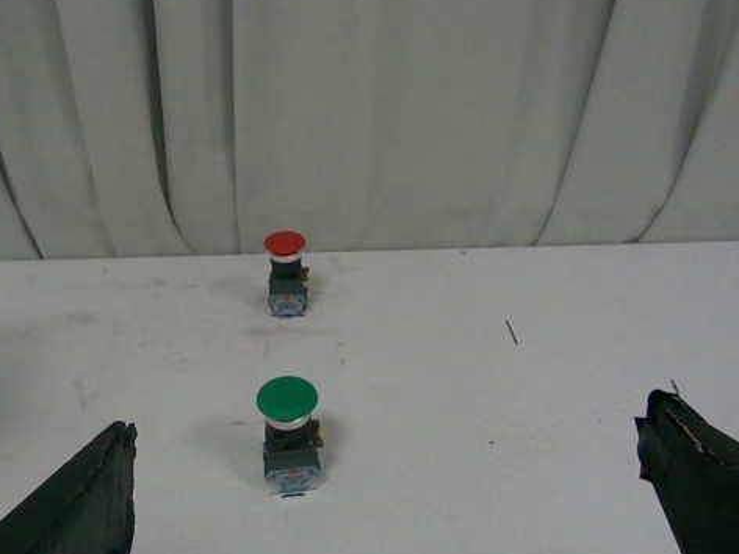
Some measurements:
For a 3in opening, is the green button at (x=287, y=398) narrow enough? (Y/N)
Y

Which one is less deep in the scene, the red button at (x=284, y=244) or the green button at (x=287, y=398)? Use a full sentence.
Of the red button at (x=284, y=244) and the green button at (x=287, y=398), the lower depth value goes to the green button.

